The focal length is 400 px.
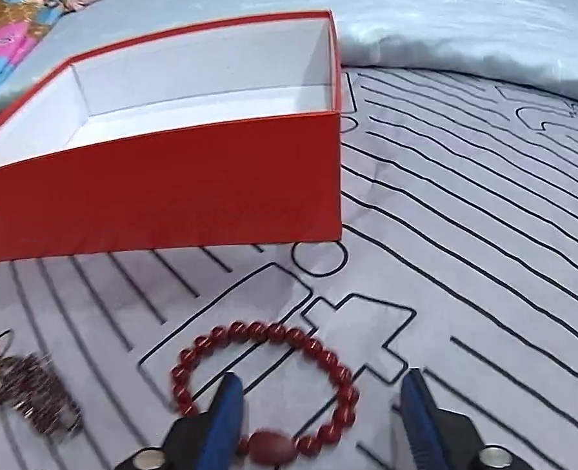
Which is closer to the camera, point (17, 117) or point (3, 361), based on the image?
point (3, 361)

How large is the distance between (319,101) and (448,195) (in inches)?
5.35

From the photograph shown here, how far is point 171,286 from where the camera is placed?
0.177 m

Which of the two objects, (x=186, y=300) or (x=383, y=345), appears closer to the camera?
(x=383, y=345)

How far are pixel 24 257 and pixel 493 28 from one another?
0.459 metres

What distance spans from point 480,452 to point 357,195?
15.4 centimetres

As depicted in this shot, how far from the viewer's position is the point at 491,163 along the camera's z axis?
21.8 cm

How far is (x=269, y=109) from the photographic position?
0.944ft

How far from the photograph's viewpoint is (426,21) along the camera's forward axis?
0.340 metres

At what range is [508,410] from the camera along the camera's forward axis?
0.387 ft

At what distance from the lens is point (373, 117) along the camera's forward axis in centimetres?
26.3

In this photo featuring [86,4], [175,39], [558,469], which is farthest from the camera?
[86,4]

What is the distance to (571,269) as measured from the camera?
0.517 ft

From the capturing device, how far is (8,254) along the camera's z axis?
0.669ft

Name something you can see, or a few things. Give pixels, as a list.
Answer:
- dark red bead bracelet (270, 386)

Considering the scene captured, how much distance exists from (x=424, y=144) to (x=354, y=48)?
13.7 centimetres

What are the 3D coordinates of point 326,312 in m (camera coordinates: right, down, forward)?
(0.015, 0.031, 0.159)

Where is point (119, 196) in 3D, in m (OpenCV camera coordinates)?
(-0.077, -0.019, 0.170)
